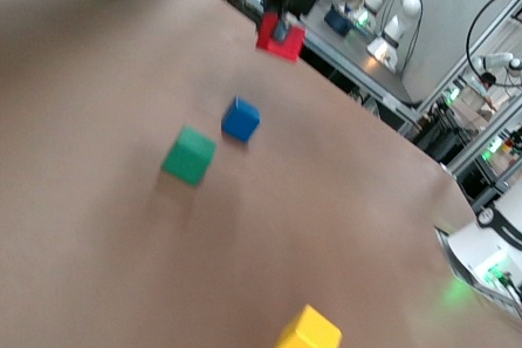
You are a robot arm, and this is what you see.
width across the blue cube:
5.8 cm
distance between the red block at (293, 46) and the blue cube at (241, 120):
14.9 cm
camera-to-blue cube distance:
77.3 cm
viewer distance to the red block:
73.2 cm
